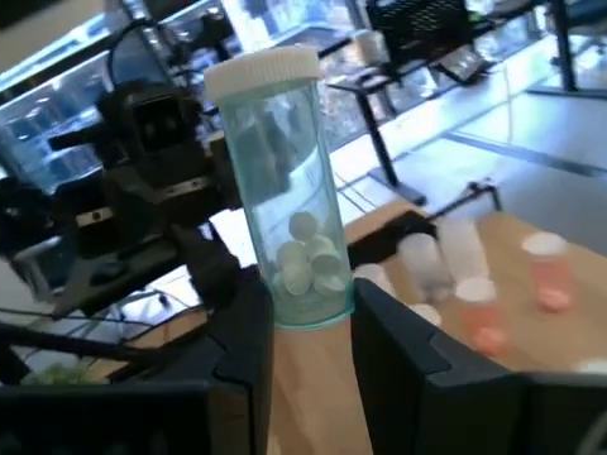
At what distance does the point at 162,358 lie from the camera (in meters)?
0.694

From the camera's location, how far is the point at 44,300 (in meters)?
2.357

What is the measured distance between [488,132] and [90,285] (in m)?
2.812

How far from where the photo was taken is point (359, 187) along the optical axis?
10.070ft

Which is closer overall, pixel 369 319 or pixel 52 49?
pixel 369 319

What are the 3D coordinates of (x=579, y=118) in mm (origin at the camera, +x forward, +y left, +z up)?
(2608, -1679, 668)

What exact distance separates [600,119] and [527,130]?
0.371 meters

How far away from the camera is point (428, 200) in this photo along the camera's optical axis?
252.7 cm

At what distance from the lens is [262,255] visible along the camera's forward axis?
100mm

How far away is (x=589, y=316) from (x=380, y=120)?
12.119ft

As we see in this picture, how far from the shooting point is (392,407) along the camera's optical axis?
0.243 ft

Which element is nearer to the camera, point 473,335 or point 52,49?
point 473,335

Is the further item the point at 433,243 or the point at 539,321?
the point at 433,243

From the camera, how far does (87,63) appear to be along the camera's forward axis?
10.290ft

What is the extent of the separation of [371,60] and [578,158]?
1277 millimetres

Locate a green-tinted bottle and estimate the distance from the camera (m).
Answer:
(282, 202), 0.095 m

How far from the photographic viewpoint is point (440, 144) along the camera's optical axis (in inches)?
123.20

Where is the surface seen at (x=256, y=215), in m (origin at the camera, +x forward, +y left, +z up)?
(0.098, 0.011, 0.003)
